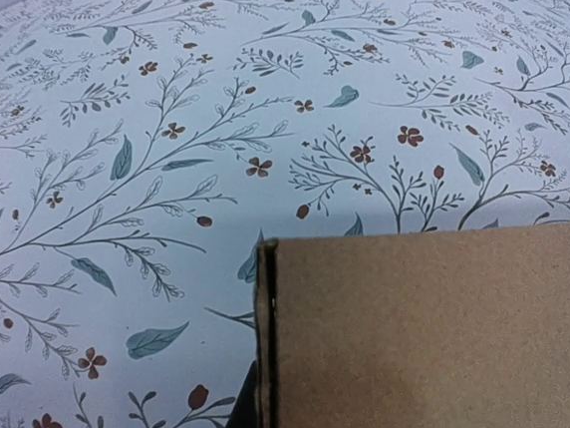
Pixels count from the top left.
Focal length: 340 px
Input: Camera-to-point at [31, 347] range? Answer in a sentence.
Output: The distance between the lens and the point at [31, 347] is 13.3cm.
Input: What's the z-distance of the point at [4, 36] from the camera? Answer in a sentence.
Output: The estimated depth of the point at [4, 36] from the camera is 30.6cm.
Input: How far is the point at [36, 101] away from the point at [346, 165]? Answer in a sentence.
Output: The straight-line distance between the point at [36, 101] and the point at [346, 165] is 25.8cm.
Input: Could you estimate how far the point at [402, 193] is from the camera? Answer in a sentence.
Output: In camera coordinates, the point at [402, 193] has a depth of 17.4cm.
